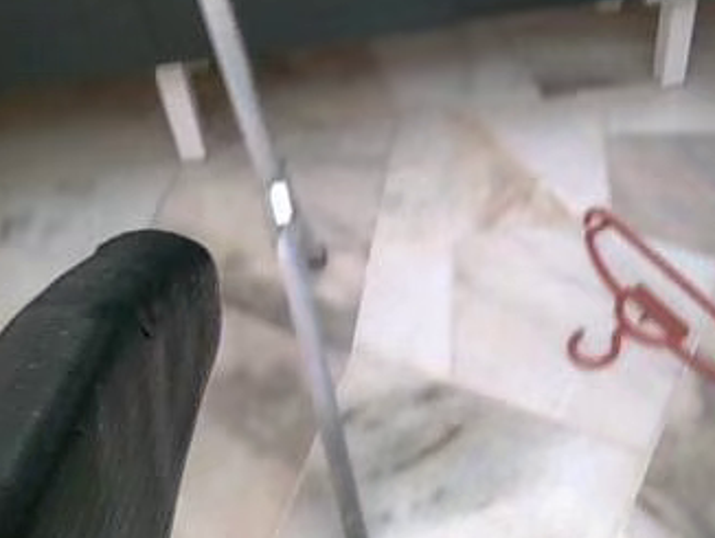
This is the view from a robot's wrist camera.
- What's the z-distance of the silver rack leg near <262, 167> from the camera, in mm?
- Approximately 717 millimeters.
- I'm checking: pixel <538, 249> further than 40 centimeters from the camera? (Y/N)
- Y.
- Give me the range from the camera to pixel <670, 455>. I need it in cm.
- Approximately 87.2 centimeters.
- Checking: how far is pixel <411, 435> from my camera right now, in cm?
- Approximately 92.5 centimeters.
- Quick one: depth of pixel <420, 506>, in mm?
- Approximately 873 millimeters.
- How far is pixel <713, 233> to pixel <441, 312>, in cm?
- Approximately 35.4 centimeters.
